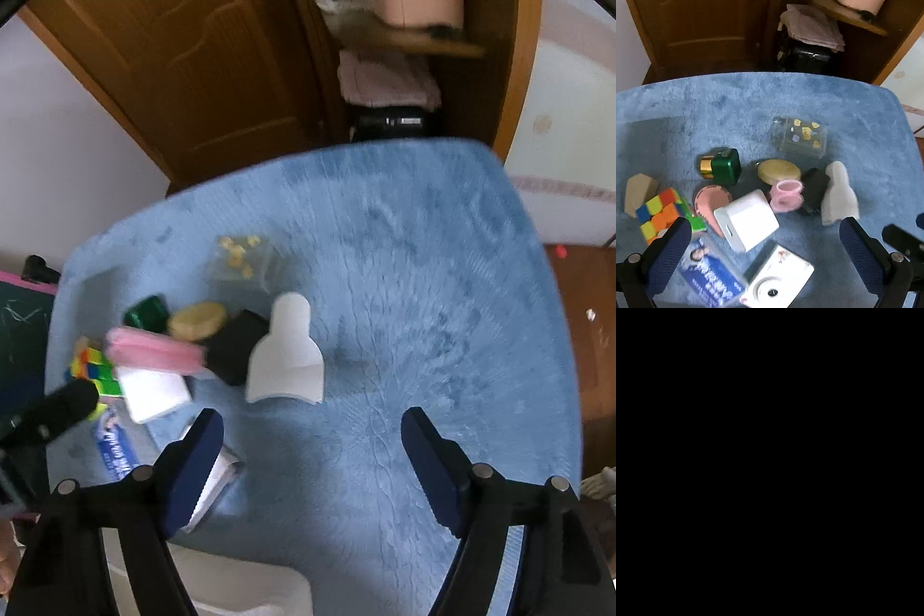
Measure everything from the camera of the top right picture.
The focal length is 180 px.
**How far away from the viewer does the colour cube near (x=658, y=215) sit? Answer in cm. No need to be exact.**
17

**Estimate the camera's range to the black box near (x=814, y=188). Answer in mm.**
224

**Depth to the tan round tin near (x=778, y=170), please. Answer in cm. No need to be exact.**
23

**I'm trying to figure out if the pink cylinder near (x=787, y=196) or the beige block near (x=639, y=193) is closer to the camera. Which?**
pink cylinder

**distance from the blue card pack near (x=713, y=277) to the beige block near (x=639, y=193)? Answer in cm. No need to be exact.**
14

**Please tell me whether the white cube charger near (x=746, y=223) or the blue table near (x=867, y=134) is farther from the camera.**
blue table

